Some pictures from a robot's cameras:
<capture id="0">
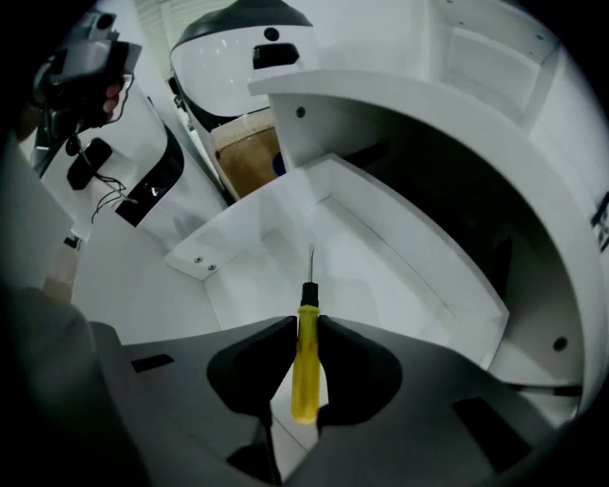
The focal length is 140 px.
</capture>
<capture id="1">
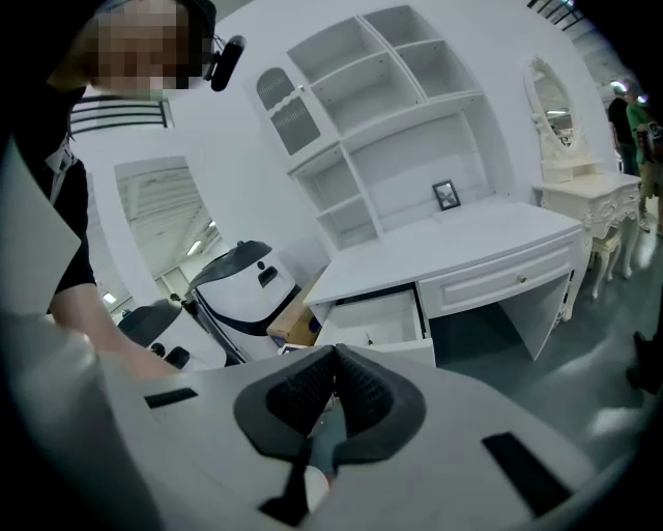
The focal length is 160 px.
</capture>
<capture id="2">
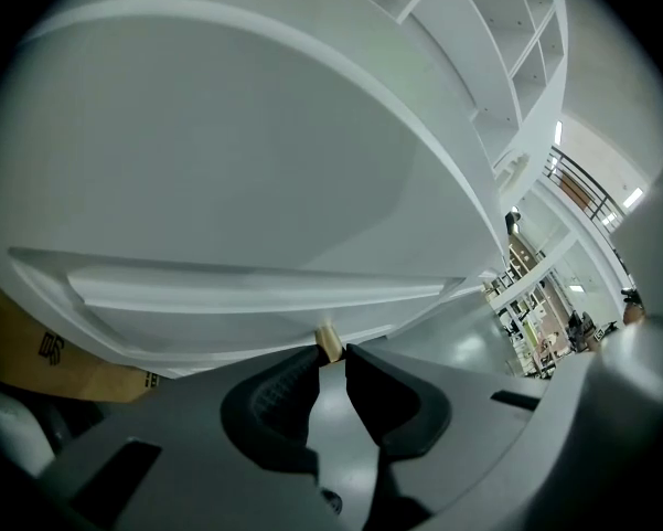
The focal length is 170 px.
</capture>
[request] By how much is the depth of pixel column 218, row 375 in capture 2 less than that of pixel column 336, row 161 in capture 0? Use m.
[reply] 0.15 metres
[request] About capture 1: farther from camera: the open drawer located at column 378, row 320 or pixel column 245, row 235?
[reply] pixel column 245, row 235
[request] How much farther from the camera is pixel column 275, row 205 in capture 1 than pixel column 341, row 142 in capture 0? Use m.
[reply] 0.88 metres
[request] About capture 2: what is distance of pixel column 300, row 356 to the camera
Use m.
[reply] 0.08 metres
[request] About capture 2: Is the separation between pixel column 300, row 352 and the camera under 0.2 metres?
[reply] yes
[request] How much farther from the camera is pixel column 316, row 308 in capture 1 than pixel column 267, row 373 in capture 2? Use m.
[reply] 0.55 metres
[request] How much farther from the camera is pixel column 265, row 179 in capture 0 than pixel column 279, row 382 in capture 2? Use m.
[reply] 0.25 metres
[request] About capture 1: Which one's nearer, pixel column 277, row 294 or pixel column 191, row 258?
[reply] pixel column 277, row 294
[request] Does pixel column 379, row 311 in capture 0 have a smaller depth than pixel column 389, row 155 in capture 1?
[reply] yes
